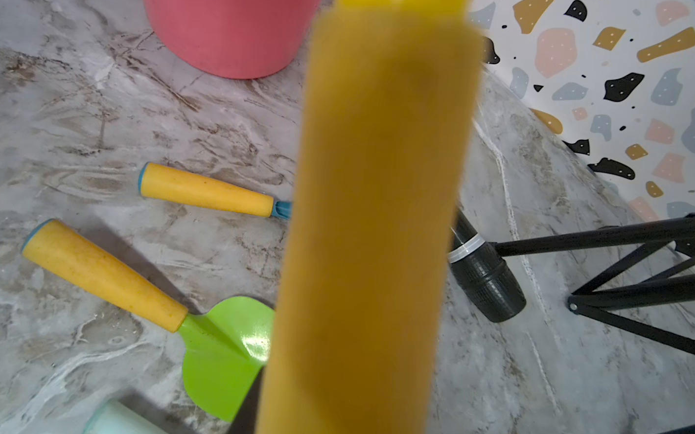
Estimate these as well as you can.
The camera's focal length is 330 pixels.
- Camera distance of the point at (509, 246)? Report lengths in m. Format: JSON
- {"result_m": 0.33}
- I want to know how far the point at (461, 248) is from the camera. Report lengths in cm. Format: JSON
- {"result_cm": 31}
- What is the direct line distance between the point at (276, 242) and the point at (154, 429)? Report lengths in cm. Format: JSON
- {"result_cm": 14}
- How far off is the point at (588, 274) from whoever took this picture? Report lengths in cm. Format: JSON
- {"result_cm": 42}
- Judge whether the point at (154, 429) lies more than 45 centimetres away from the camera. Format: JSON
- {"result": false}
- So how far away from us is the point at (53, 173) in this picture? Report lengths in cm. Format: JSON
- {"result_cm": 23}
